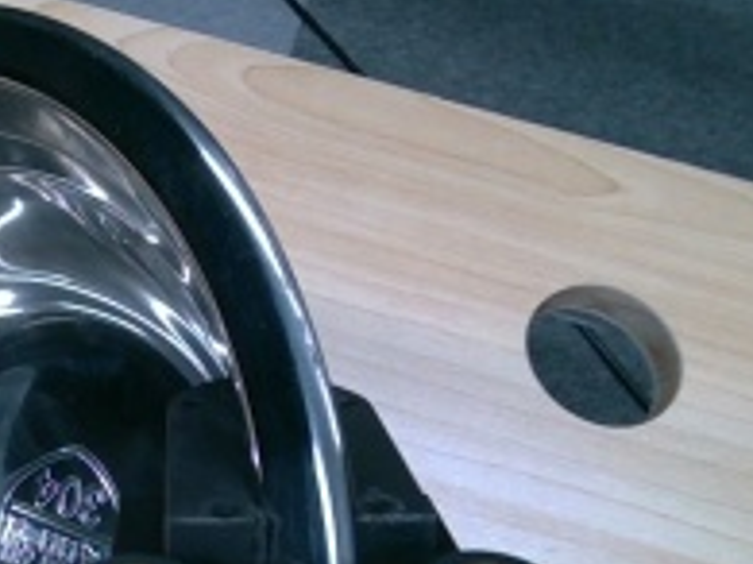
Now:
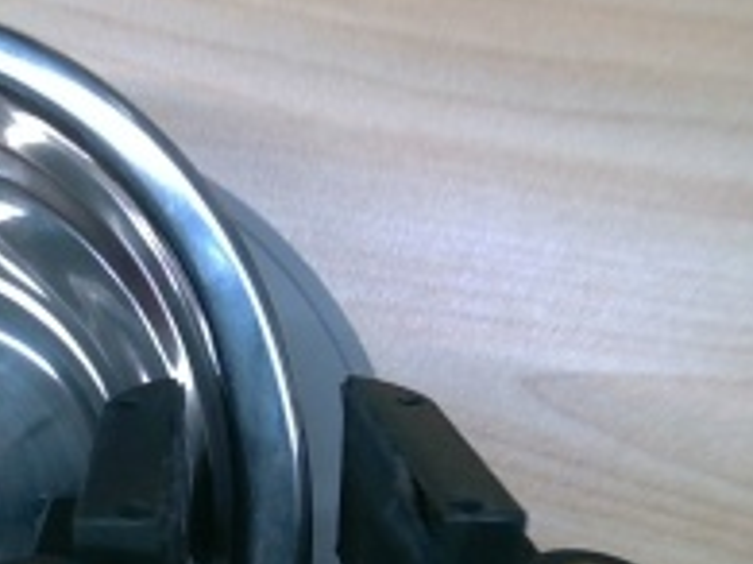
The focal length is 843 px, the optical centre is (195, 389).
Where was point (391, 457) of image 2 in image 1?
on the gripper
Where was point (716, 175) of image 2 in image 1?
[505, 497]
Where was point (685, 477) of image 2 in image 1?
out of view
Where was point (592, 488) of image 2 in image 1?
out of view
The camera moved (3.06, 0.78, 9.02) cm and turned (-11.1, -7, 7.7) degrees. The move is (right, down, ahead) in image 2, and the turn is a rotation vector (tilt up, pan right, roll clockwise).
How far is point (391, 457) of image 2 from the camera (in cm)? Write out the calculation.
Same point in image 1: it moves with the camera, so can't triangulate
Depth by eye ≈ 8.2 cm
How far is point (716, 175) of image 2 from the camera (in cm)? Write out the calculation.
Same point in image 1: (505, 497)
Lens distortion: small
Corrected for the turn = (505, 497) rotated by (11.1, 7, -7.7) degrees = (629, 283)
Shift in y = 283 − 175 = 108 px
Pixels from centre = 283 − 389 = -106 px
Depth = (focal length × move down − pixels from centre × move ahead) ÷ shift = (843 × 0.78 − (-106) × 9.02) ÷ 108 = (657.54 − (-956.12)) ÷ 108 = 1613.66 ÷ 108 = 14.9 cm
